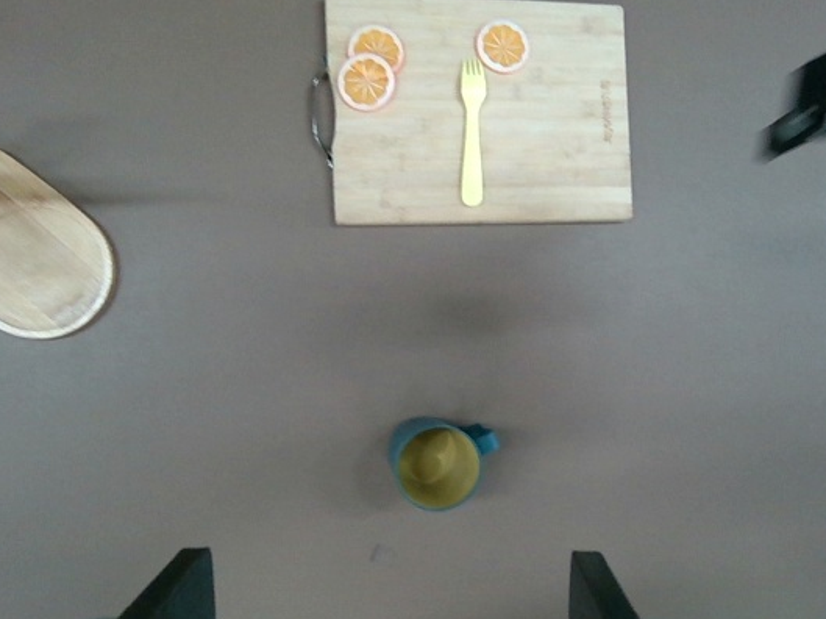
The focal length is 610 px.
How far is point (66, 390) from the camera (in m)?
0.601
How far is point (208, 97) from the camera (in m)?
0.618
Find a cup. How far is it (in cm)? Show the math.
Position in the image: (436, 455)
Edges: (389, 457), (480, 471)
Apparent span = √((480 − 389)² + (471 − 457)²) = 92 px
Actual span ≈ 8.7 cm
Distance = focal length × actual span / apparent span = 610 × 8.7 / 92 = 57.7 cm
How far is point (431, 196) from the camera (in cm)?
63.9
